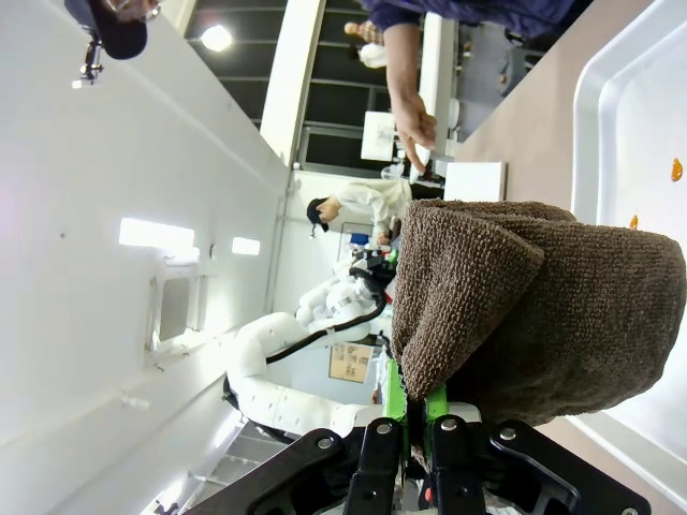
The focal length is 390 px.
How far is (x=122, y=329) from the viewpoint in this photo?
235.1 cm

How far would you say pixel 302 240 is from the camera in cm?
590.8

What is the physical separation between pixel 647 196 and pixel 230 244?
4122 mm

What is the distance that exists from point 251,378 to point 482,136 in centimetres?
80.0

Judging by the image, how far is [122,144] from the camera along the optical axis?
2.140 metres

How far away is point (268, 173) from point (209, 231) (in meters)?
1.773

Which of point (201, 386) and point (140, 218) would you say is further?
point (201, 386)

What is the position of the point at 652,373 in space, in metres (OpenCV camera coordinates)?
(0.124, 0.041, 0.115)

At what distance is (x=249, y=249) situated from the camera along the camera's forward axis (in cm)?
475.9

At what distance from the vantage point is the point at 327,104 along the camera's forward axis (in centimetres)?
590.8

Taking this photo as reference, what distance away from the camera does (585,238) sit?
11.5cm

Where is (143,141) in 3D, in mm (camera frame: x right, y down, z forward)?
(-1315, -867, 2339)

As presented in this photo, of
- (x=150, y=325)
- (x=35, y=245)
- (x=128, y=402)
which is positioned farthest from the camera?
(x=150, y=325)

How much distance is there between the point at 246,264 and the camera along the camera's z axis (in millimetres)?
4715

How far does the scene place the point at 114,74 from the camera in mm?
1878

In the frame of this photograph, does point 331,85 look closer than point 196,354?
No

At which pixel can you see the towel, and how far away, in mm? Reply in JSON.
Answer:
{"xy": [537, 300], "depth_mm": 120}

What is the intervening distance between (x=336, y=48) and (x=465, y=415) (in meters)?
6.691
